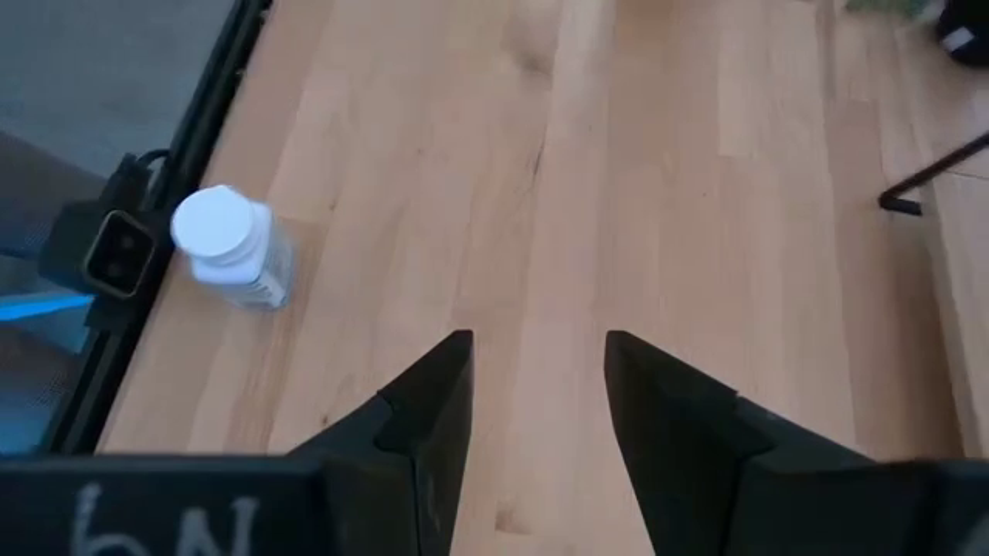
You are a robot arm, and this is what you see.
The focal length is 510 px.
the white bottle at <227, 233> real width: 5.2 centimeters.
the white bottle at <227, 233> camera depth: 25.8 centimeters.
